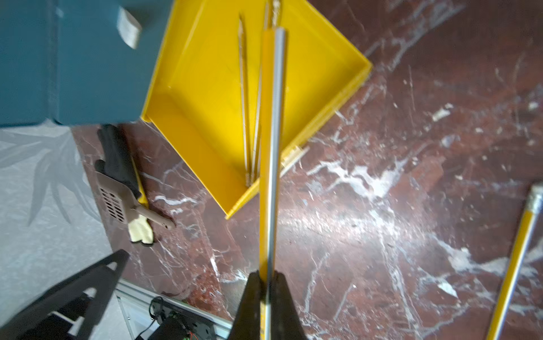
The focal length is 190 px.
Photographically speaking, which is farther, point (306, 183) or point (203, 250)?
point (203, 250)

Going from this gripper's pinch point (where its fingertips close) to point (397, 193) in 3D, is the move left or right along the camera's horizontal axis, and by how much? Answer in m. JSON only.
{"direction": "right", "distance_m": 0.131}

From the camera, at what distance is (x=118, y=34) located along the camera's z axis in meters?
0.15

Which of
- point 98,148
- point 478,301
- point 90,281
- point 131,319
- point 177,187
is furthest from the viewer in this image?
point 131,319

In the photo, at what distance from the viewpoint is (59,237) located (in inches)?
19.70

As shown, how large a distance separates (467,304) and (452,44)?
224 millimetres

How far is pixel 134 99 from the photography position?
0.642 ft

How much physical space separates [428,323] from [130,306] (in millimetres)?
724

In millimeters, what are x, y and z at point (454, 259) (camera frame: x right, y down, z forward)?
(181, 78, 183)

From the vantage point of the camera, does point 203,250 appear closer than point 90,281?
No

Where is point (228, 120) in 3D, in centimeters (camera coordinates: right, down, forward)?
(-4.8, -6.2, 25.2)

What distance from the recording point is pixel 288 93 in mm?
212

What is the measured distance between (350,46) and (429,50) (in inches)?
3.11

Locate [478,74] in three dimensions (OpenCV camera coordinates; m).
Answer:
(0.165, -0.070, 0.147)

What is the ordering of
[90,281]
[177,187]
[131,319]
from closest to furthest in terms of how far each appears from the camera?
1. [90,281]
2. [177,187]
3. [131,319]

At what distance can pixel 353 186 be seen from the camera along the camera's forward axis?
208 millimetres

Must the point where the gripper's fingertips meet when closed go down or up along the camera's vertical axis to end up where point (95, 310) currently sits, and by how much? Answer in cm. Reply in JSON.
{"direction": "down", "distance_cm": 5.8}

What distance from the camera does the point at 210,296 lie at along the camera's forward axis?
378mm

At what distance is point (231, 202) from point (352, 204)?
139 mm

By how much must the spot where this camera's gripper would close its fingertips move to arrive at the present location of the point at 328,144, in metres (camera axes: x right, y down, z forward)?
(0.069, -0.078, 0.114)

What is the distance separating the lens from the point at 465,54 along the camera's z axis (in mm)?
147

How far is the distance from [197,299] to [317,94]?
43.2cm

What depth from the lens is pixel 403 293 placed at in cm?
21.1

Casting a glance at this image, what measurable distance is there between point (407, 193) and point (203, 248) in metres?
0.32

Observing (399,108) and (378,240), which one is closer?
(399,108)

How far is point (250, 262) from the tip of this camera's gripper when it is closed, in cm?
22.9

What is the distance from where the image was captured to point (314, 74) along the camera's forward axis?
0.20 metres
